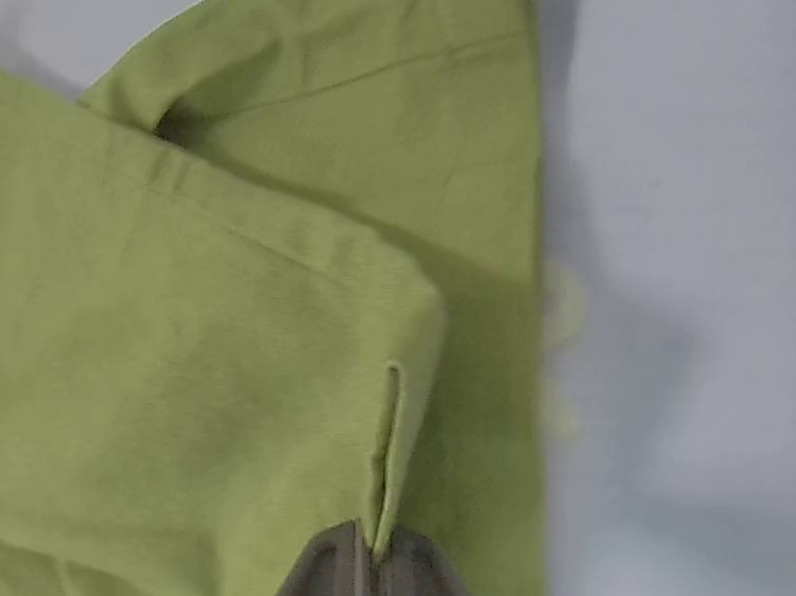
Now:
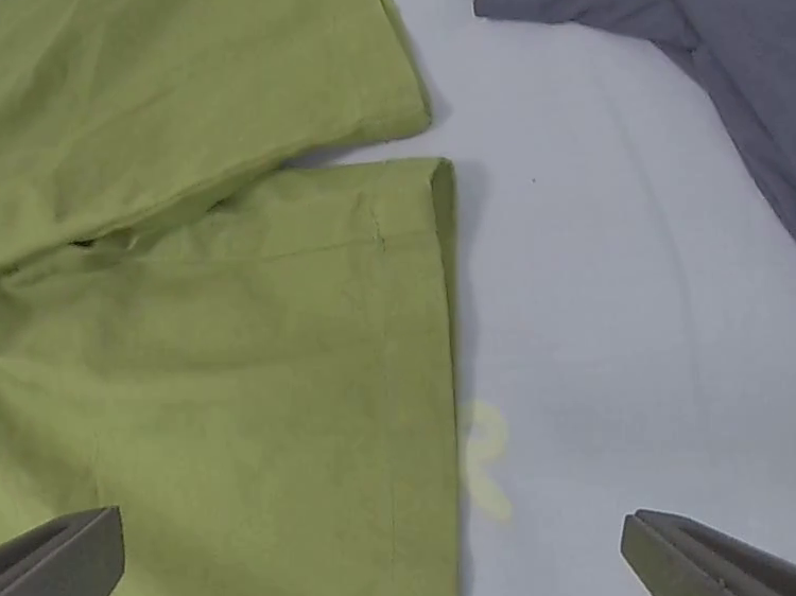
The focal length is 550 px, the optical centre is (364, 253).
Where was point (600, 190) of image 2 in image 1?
out of view
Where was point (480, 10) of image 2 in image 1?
out of view
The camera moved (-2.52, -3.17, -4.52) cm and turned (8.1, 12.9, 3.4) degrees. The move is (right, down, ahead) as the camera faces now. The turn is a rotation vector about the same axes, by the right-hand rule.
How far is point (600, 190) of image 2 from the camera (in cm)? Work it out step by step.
Same point in image 1: out of view, so can't triangulate
Depth: about 16.9 cm
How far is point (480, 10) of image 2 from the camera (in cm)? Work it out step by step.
Same point in image 1: out of view, so can't triangulate
Depth: about 20.2 cm
